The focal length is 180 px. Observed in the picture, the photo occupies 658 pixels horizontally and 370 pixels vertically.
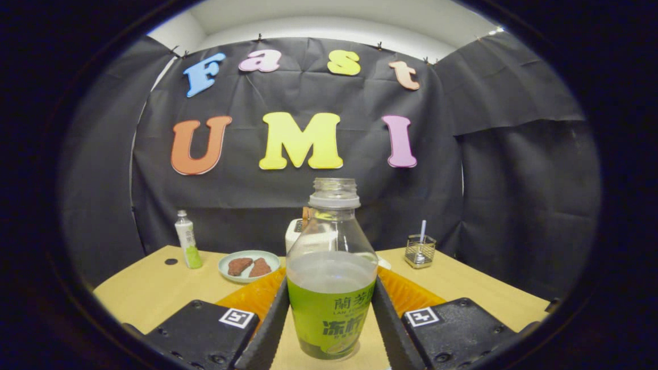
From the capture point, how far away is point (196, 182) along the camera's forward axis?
59.7 centimetres

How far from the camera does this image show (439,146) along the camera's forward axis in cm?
84.9

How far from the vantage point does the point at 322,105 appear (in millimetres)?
752

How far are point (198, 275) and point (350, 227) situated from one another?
52.6cm

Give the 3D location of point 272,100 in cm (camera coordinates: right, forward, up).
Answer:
(-25.3, 71.3, 43.6)

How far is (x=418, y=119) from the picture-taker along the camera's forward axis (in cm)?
82.2

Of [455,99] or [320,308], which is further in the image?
[455,99]

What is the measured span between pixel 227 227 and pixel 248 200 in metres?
0.152

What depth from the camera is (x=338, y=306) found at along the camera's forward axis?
86mm

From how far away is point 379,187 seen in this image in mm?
756

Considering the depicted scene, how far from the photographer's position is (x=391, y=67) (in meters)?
0.851

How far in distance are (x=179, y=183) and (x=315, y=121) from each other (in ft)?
2.160

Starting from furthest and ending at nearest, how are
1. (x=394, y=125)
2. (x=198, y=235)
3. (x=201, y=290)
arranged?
(x=394, y=125), (x=198, y=235), (x=201, y=290)

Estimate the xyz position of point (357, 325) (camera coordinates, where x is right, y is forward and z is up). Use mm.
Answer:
(20, 93, -117)

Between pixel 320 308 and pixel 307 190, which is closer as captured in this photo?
pixel 320 308

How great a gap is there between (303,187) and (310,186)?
0.093ft

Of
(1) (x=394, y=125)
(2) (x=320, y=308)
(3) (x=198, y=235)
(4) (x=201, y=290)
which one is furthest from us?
(1) (x=394, y=125)

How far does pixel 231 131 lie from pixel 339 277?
77.3 centimetres

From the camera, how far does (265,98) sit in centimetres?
70.7

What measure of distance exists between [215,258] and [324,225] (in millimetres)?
619

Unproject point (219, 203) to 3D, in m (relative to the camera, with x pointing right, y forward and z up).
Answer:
(-0.424, 0.615, -0.074)

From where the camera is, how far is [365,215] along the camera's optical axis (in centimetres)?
73.7

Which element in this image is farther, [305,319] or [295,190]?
[295,190]
